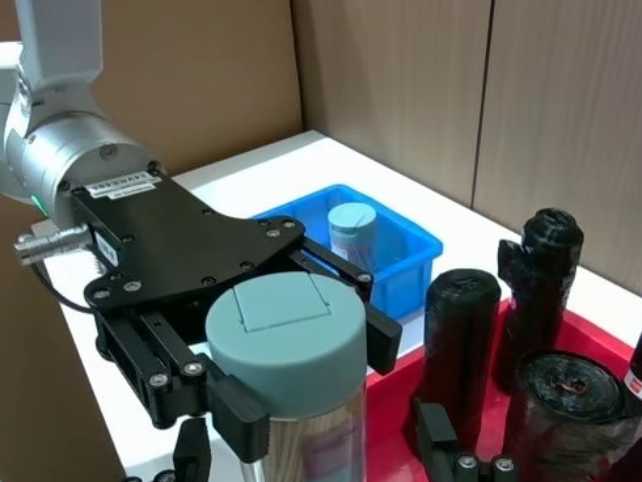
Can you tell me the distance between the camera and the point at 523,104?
1.853ft

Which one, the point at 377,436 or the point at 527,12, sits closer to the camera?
the point at 377,436

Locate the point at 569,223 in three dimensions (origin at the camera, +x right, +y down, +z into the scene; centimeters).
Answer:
(16.9, -1.2, 35.6)

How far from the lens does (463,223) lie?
2.163 ft

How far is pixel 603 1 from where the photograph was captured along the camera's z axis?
1.517 ft

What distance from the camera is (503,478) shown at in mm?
135

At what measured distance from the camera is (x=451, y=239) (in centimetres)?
63.5

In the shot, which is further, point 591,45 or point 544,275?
point 591,45

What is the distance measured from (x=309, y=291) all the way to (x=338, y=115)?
2.428ft

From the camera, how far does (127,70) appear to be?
0.740 m

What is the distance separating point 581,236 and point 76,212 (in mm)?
313

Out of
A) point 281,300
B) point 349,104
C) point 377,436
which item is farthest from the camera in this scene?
point 349,104

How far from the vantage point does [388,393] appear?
1.254ft

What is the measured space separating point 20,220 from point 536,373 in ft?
2.345

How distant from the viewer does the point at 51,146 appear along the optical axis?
0.788ft

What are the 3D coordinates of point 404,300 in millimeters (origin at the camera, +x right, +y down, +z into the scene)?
(81, 59, 506)

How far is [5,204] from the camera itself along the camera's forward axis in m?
0.699

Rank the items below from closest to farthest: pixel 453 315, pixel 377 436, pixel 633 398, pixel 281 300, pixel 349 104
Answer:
pixel 281 300 < pixel 453 315 < pixel 633 398 < pixel 377 436 < pixel 349 104

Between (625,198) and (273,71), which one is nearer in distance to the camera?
(625,198)

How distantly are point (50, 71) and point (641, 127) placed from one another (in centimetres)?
47.4

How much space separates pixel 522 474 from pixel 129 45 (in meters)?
0.714

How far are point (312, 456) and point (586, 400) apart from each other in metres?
0.149

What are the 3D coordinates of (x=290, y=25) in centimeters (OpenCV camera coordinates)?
(-5.1, -35.3, 85.9)
